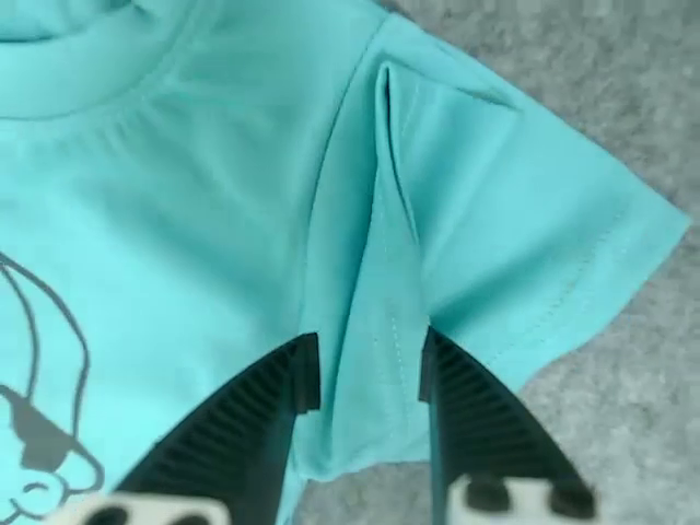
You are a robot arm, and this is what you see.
> Based on this photo, what's the distance between the collar at (89, 66) and the spot at pixel (279, 92)?
Options: 0.054 m | 0.092 m
0.054 m
> Based on this photo, what's the distance between the spot at pixel (305, 445) and the spot at pixel (81, 174)?
Options: 0.166 m | 0.111 m
0.111 m
> Based on this photo, what's the distance between the spot at pixel (637, 405) and the spot at pixel (141, 182)?
Options: 0.284 m | 0.176 m
0.176 m
> Based on this photo, what's the distance between the spot at pixel (222, 433) and the spot at pixel (232, 247)?
Options: 0.126 m | 0.077 m | 0.204 m
0.077 m
> What depth would a depth sensor at the camera report for the collar at (89, 66)?
Options: 0.282 m | 0.140 m
0.140 m
